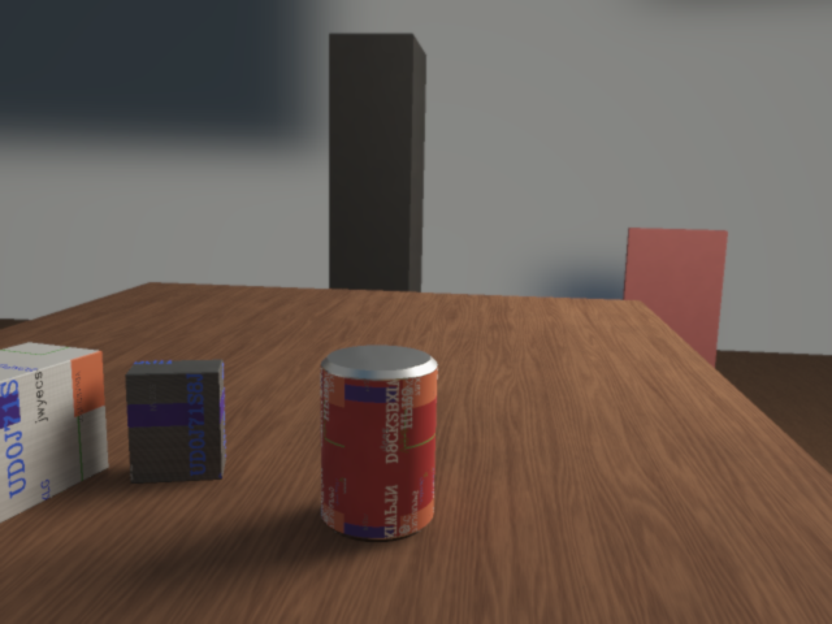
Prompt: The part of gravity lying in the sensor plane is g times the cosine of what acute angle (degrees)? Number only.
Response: 11

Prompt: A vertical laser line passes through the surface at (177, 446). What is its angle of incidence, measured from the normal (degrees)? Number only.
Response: 90

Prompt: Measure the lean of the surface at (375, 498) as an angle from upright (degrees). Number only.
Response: 0

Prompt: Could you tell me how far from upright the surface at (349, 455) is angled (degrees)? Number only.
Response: 0

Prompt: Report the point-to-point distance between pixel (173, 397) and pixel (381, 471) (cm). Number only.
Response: 18

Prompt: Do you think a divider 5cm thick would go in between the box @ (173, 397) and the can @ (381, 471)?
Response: yes

